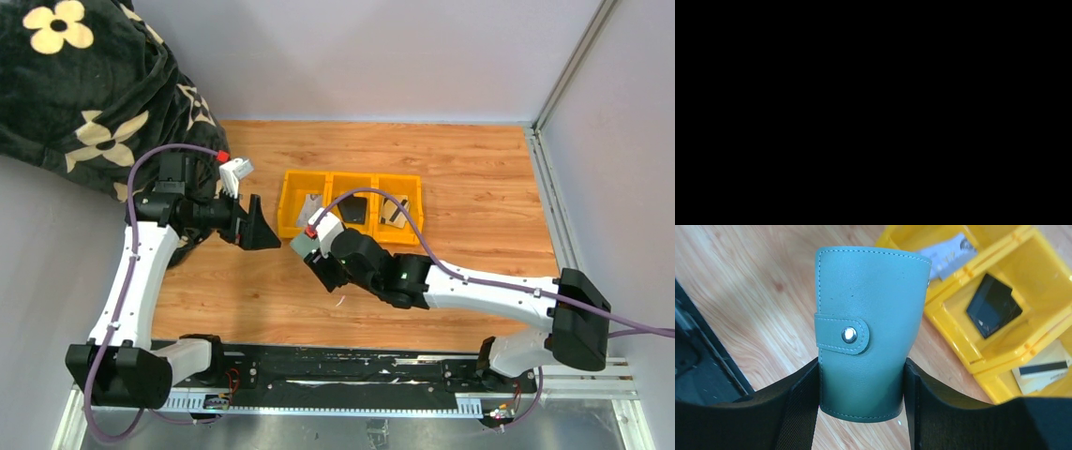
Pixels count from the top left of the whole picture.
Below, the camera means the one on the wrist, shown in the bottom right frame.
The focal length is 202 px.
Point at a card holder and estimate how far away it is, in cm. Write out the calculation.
Location: (871, 319)
Edge pixels: (864, 422), (873, 247)
Span in the image = √((873 - 864)² + (422 - 247)²) = 175 px
Real span ≈ 9.8 cm
Depth = focal length · real span / span in the image = 202 · 9.8 / 175 = 11.3 cm
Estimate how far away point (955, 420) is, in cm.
5.2
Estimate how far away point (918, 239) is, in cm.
33.8
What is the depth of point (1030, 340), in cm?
24.5
